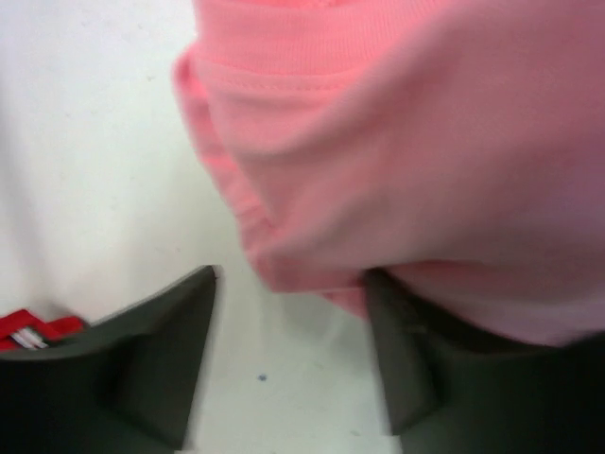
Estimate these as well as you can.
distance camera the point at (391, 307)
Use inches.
4.3 in
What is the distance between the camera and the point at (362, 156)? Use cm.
9.6 cm
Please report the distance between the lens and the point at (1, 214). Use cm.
33.9 cm
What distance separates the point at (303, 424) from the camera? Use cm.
22.8 cm
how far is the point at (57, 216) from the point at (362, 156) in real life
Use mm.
276 mm
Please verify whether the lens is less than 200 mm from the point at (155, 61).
Yes
